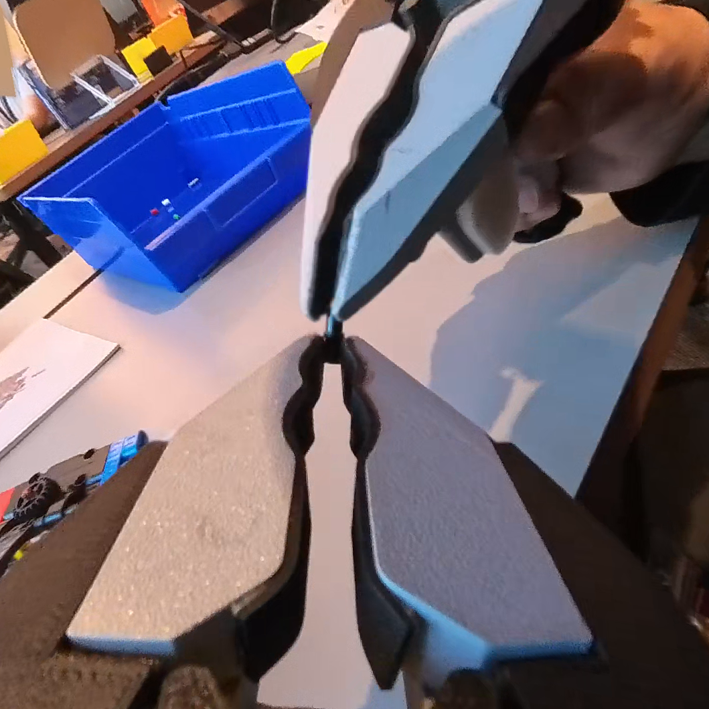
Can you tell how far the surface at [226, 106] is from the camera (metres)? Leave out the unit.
0.584
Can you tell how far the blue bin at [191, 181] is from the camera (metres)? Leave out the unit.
0.730
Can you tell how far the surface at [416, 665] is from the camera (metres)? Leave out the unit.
0.068
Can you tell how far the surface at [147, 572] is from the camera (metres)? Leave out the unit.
0.069
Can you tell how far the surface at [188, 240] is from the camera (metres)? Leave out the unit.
0.450
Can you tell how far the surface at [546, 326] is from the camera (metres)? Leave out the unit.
0.255
